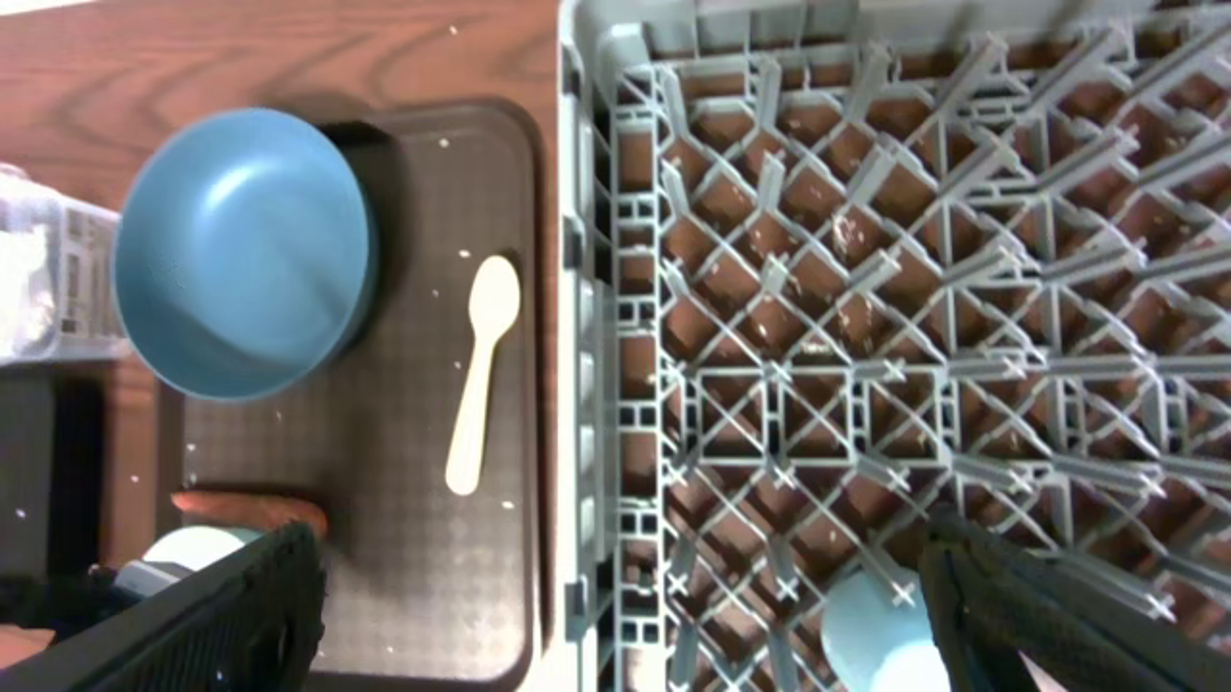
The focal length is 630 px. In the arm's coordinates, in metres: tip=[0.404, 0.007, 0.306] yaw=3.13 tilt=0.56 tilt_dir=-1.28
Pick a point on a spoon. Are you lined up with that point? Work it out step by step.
Spoon: at (497, 289)
Spot straight below the gripper: (701, 447)
Gap right in the image ≈ -0.136 m
Gap up in the image ≈ 0.103 m
Image right, in the arm's axes = (cos(yaw), sin(yaw)) = (cos(3.13), sin(3.13)) = (-1.000, 0.012)
Image up, in the arm's axes = (-sin(yaw), cos(yaw)) = (-0.012, -1.000)
Move = gap right * image right + gap up * image up = -0.136 * (-1.000, 0.012) + 0.103 * (-0.012, -1.000) = (0.135, -0.105) m
Target = tip + move = (0.404, 0.007) + (0.135, -0.105) = (0.539, -0.098) m
Distance to move = sqrt(0.135^2 + (-0.105)^2) = 0.171 m
Lined up (within 0.02 m)? 0.171 >= 0.02, so no
